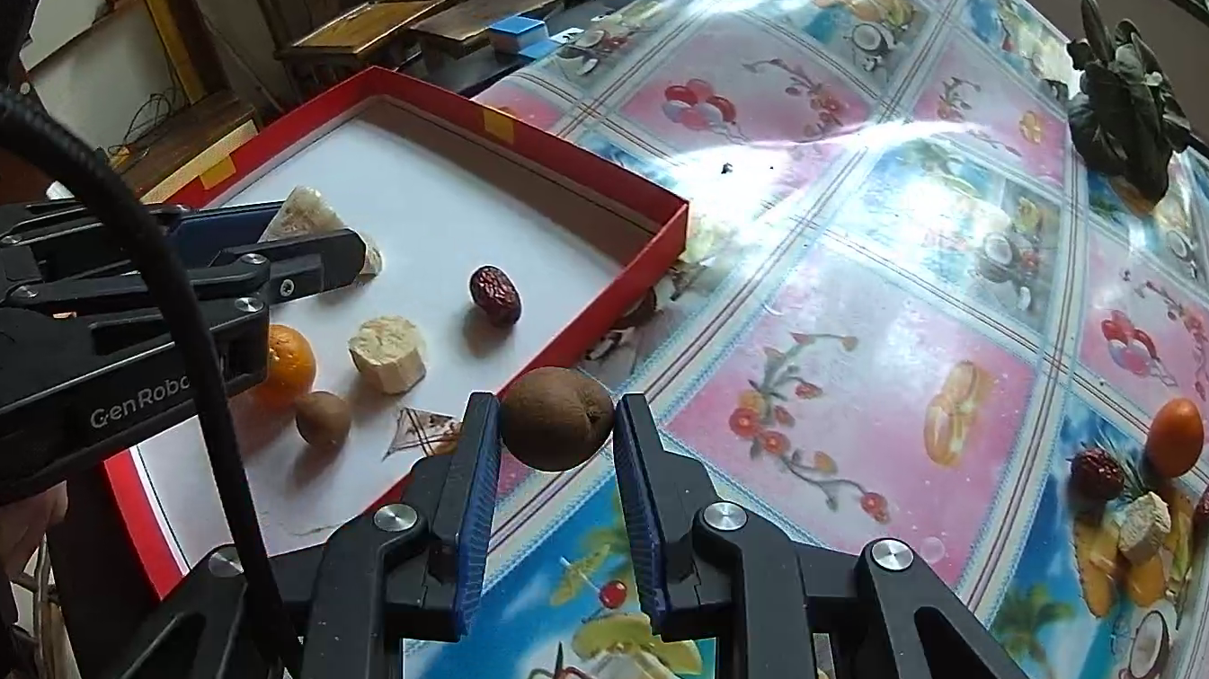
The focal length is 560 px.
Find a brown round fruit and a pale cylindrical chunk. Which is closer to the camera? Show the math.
Brown round fruit: at (555, 418), depth ≈ 11.4 cm
Pale cylindrical chunk: at (386, 349), depth ≈ 21.0 cm
Compare the depths: 11.4 < 21.0
Closer to the camera: brown round fruit
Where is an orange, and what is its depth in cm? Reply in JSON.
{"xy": [290, 354], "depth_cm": 20.3}
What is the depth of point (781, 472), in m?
0.176
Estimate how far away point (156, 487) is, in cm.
19.2
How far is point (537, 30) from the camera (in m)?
0.410
